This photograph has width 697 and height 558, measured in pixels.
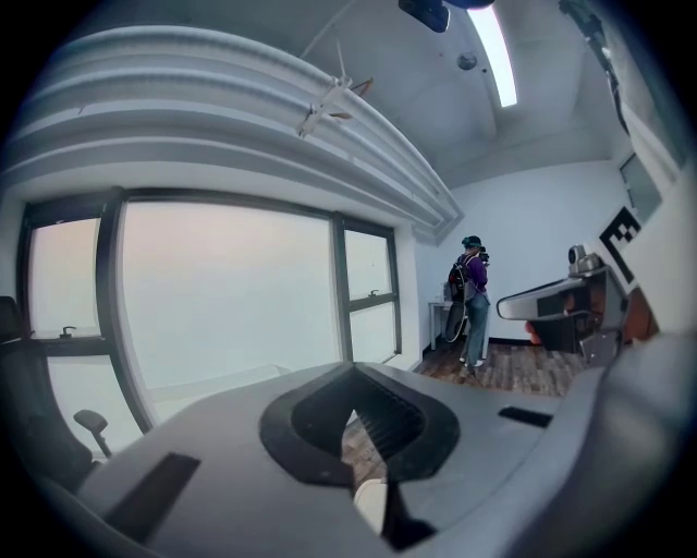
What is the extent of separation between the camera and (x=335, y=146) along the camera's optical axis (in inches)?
34.48

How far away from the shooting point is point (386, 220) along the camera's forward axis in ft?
5.96

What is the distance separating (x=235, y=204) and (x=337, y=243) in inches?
34.70

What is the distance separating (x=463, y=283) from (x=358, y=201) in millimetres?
1348

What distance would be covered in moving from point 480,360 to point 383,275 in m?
1.68

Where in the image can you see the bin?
(371,506)

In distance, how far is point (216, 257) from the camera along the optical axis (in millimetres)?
885

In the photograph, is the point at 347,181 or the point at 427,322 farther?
the point at 427,322

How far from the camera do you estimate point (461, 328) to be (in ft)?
4.96

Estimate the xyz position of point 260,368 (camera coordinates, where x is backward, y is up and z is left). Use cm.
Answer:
(-102.2, -65.2, 64.8)

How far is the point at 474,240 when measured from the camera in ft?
5.23

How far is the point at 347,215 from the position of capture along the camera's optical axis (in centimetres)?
159.1

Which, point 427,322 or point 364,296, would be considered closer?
point 364,296

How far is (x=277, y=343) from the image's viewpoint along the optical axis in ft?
3.70

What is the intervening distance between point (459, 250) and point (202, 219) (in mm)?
3138

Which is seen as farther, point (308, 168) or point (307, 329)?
point (307, 329)

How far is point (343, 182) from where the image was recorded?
1.22 metres

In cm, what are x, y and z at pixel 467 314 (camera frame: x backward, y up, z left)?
(-150.6, -37.2, -125.6)
